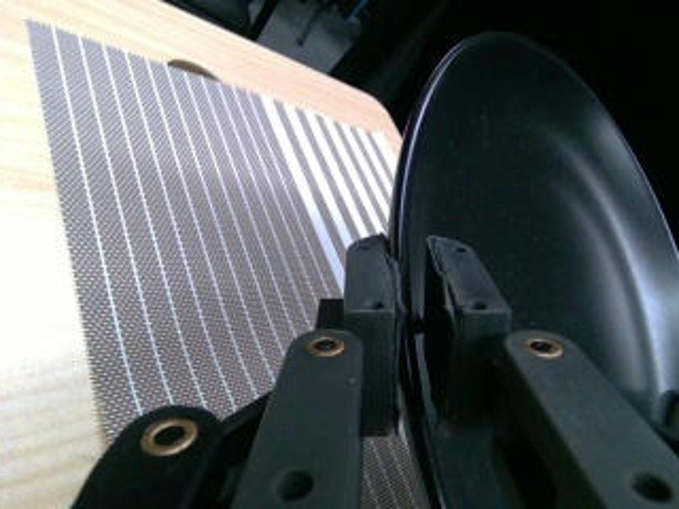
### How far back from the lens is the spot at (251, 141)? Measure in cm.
32.2 cm

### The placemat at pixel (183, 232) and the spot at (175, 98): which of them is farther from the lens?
the spot at (175, 98)

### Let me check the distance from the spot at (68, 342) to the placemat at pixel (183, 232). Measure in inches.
3.2 in

